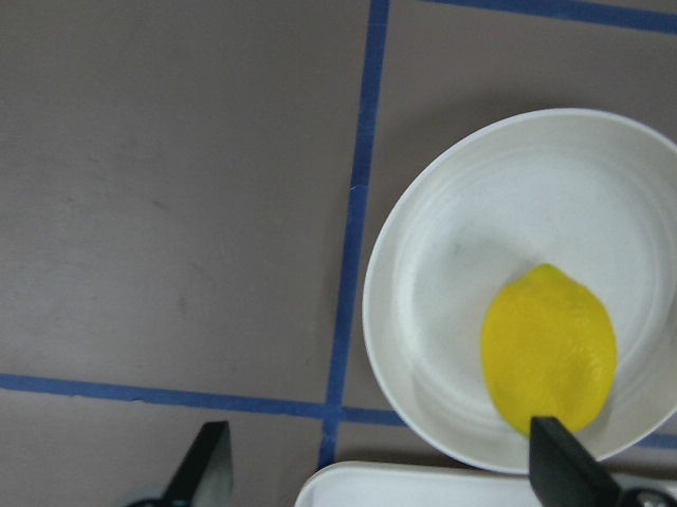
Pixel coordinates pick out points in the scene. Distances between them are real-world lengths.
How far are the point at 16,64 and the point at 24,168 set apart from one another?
0.05 meters

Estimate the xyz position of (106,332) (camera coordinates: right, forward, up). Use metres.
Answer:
(-0.137, 0.288, -0.046)

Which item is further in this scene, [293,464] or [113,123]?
[293,464]

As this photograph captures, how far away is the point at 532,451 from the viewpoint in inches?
5.67

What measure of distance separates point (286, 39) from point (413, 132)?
0.08 meters

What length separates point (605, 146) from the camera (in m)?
0.26

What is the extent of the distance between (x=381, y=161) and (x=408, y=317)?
0.09 m

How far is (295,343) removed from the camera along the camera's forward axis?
0.959 feet

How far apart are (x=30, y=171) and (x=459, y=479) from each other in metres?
0.31

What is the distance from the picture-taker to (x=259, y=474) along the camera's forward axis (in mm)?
309

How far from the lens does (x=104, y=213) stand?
27.4cm

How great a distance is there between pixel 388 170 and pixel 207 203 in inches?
4.02

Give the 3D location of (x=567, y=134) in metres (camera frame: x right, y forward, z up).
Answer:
(0.117, 0.254, 0.061)

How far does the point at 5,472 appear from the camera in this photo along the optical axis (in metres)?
0.31

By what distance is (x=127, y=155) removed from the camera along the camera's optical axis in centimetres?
26.8

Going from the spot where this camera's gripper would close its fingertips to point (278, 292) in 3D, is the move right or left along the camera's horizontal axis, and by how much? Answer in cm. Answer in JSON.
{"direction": "left", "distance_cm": 4.8}

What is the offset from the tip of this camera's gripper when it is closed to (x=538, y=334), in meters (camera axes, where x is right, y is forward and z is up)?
(0.082, 0.074, 0.019)

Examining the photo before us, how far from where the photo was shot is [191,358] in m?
0.29

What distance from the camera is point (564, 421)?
9.10 inches

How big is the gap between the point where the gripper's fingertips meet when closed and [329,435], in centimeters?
15.6

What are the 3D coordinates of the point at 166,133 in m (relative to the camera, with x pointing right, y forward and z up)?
(-0.094, 0.266, 0.065)

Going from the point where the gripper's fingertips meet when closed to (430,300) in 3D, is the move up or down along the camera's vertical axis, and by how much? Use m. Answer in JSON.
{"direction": "up", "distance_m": 0.031}

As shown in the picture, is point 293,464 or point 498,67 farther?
point 293,464

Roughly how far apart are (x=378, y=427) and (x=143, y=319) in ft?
0.51

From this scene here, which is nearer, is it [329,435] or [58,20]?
[58,20]
